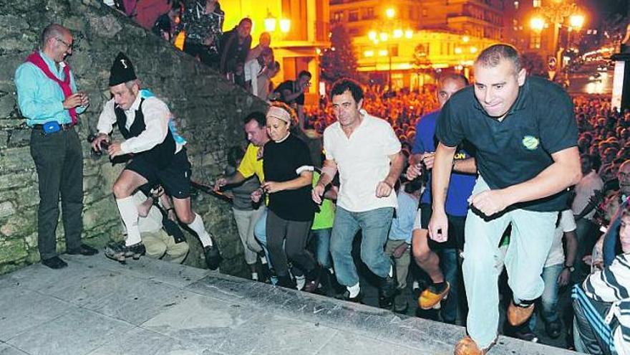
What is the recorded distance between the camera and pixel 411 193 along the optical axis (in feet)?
20.7

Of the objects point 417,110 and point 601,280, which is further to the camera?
point 417,110

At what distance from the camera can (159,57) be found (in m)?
6.77

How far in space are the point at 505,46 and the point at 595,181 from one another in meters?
4.85

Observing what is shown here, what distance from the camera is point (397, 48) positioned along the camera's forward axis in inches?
2450

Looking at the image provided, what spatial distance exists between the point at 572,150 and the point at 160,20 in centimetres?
813

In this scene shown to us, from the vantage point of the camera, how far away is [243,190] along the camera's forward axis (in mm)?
7023

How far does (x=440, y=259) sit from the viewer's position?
211 inches

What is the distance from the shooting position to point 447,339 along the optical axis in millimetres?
3443

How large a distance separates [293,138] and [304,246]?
1.25 metres

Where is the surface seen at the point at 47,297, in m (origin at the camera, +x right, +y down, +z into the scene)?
(-2.54, 1.13, 4.45)

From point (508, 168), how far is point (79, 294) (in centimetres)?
398

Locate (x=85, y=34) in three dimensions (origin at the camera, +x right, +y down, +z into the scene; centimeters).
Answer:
(-279, -174, 571)

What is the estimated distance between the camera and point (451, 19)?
78.4 m

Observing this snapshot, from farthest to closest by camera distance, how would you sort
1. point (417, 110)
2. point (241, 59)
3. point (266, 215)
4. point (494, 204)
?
point (417, 110), point (241, 59), point (266, 215), point (494, 204)

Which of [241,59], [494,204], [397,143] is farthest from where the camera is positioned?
[241,59]

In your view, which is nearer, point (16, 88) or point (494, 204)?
point (494, 204)

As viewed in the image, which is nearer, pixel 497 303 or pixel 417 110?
pixel 497 303

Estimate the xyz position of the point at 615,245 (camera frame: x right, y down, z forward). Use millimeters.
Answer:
(2268, 514, 3539)

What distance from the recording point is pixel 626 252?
10.8 ft

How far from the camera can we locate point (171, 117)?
20.4ft

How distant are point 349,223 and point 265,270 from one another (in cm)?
288

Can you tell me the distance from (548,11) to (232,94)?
842 inches
